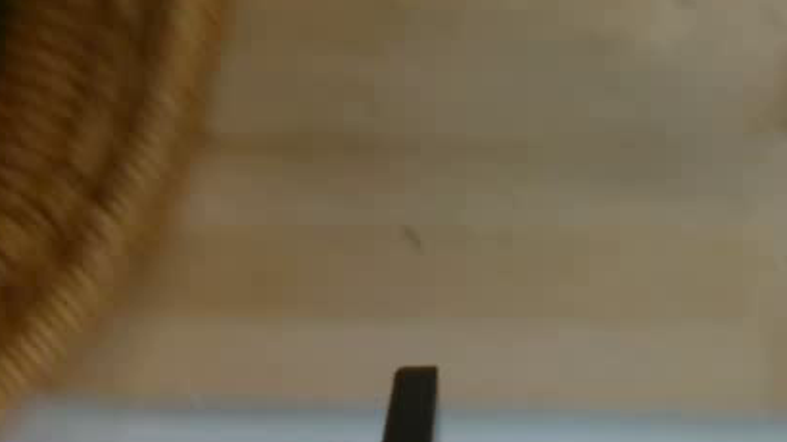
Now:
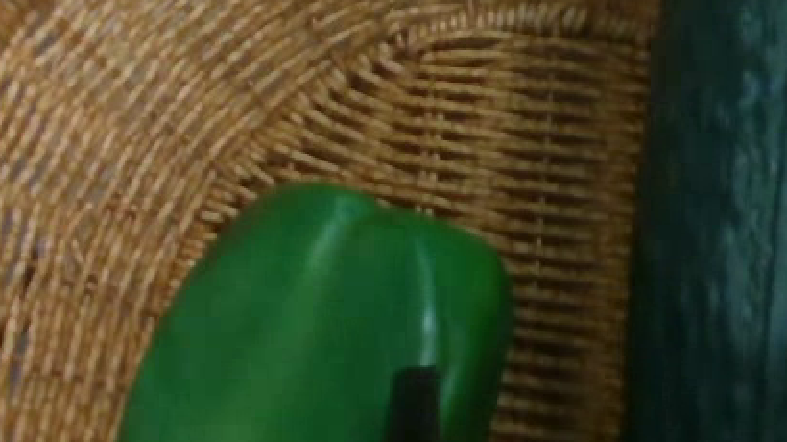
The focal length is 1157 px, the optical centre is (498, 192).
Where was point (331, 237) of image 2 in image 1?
out of view
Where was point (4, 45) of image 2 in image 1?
out of view
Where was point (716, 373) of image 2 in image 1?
out of view
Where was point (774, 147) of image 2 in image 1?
out of view
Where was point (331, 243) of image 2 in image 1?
out of view
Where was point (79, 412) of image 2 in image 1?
out of view
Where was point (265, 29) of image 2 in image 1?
out of view
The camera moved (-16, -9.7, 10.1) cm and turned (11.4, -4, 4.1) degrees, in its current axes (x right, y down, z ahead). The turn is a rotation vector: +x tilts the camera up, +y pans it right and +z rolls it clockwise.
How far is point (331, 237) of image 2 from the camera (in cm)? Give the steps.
Match in image 1: out of view, so can't triangulate
Estimated depth: about 21.7 cm
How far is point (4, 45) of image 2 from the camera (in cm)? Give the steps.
Match in image 1: out of view, so can't triangulate
Estimated depth: about 25.1 cm
